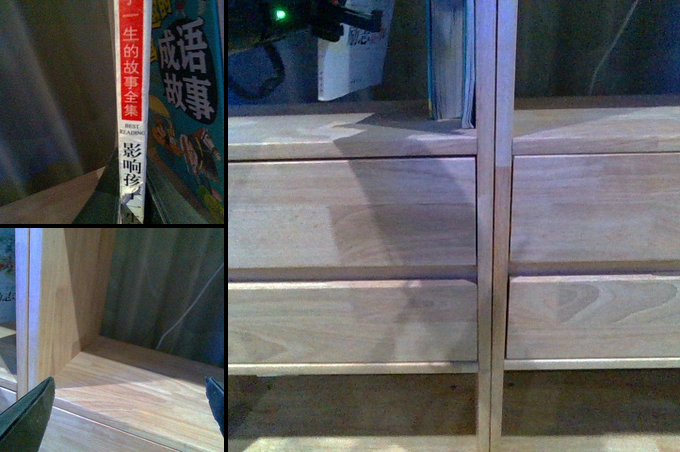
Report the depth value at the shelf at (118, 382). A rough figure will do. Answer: 36 centimeters.
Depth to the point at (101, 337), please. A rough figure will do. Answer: 59 centimeters.
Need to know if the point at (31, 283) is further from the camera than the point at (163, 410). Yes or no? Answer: No.
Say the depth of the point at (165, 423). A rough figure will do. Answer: 27 centimeters.
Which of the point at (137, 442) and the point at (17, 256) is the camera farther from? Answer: The point at (137, 442).
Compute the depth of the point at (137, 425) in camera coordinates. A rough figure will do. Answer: 26 centimeters.
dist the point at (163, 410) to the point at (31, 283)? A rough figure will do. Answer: 27 centimeters.
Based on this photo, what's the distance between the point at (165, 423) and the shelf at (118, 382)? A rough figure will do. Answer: 12 centimeters.
